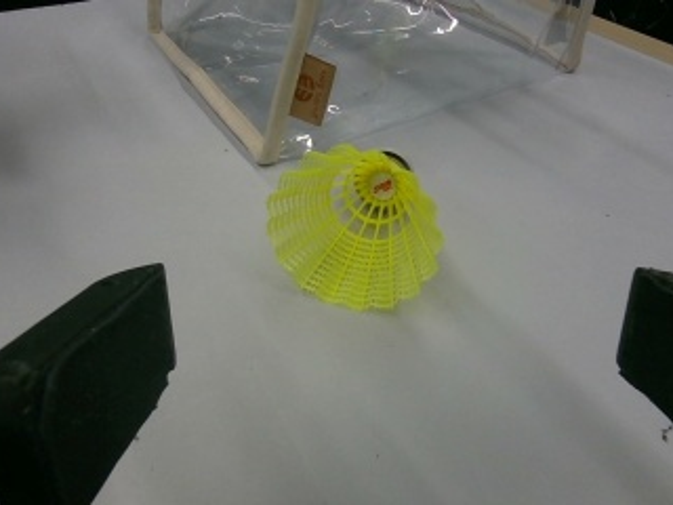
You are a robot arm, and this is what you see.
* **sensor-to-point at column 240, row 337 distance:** 17.2 centimeters
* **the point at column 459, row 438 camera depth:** 14.4 centimeters
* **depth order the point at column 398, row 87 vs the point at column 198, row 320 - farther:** the point at column 398, row 87
